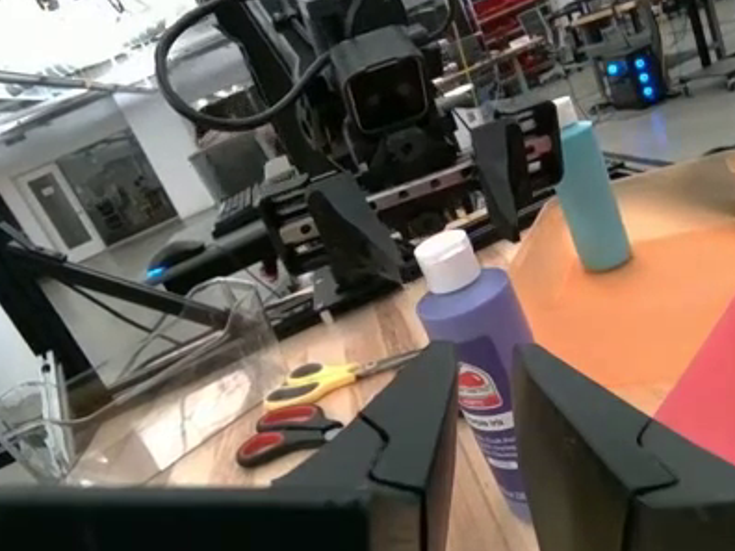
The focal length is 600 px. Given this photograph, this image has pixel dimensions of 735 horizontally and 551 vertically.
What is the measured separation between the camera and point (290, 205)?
1.186ft

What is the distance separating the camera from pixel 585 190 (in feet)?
1.735

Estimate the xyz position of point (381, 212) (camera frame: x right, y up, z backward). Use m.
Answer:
(0.009, 0.038, -0.367)

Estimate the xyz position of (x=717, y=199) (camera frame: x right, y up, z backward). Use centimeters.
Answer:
(32.4, 7.0, -52.6)

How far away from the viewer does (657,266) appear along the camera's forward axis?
52.1cm

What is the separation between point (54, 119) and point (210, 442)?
459.7 cm

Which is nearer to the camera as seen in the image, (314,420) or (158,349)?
(314,420)

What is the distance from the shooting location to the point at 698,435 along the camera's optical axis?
0.887 ft

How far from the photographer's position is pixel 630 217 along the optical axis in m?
0.576

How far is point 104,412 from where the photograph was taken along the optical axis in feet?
2.334

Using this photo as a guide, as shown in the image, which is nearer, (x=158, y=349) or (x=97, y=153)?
(x=158, y=349)

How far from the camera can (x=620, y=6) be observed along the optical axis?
4.245m

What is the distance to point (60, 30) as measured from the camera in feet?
13.944

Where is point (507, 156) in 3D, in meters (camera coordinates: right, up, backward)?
(0.080, 0.067, -0.334)

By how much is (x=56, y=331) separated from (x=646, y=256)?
68.5 cm

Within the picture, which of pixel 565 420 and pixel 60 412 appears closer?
pixel 565 420

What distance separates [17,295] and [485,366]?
2.180 ft

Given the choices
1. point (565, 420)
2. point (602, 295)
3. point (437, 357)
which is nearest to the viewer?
point (565, 420)

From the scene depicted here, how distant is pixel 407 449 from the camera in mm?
67

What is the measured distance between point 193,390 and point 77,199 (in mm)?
4471

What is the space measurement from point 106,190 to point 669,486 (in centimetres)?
508.0

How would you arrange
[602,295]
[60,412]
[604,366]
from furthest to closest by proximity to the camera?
[60,412], [602,295], [604,366]

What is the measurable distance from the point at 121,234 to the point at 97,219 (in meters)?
0.195
